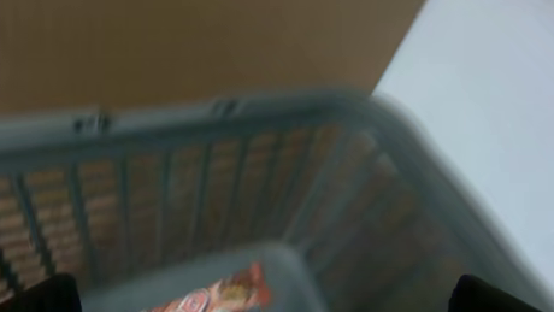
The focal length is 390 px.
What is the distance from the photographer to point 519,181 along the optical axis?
51.8cm

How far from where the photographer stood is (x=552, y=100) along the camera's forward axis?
466 millimetres

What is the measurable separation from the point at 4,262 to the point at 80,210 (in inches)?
3.37

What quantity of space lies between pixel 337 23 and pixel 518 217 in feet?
1.150

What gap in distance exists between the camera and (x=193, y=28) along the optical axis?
40.6cm

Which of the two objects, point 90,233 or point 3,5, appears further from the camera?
point 90,233

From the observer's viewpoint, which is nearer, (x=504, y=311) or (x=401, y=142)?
(x=504, y=311)

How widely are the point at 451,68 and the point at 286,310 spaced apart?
39.6 cm

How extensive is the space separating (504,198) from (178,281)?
442 mm

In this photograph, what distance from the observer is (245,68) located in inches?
19.00

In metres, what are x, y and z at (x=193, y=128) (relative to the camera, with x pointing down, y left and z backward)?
(-0.022, 0.068, -0.313)

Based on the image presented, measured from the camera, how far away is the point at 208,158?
0.348 meters

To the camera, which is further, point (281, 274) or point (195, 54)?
point (281, 274)

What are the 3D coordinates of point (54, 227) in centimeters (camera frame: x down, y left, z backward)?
(6.1, 19.1, -32.6)

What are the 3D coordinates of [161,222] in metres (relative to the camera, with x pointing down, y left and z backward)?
(0.066, 0.115, -0.387)

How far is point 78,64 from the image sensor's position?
373 millimetres

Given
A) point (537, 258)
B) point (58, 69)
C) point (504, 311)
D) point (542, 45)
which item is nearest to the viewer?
point (504, 311)

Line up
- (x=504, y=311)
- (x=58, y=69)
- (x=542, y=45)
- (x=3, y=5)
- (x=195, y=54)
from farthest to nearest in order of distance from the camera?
(x=542, y=45) → (x=195, y=54) → (x=58, y=69) → (x=3, y=5) → (x=504, y=311)

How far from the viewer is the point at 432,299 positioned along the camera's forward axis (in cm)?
34.3

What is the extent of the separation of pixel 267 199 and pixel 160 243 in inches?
4.96

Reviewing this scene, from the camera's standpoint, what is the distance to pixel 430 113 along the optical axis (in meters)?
0.602

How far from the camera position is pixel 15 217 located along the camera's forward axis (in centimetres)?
29.8

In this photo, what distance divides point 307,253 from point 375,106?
0.225 m
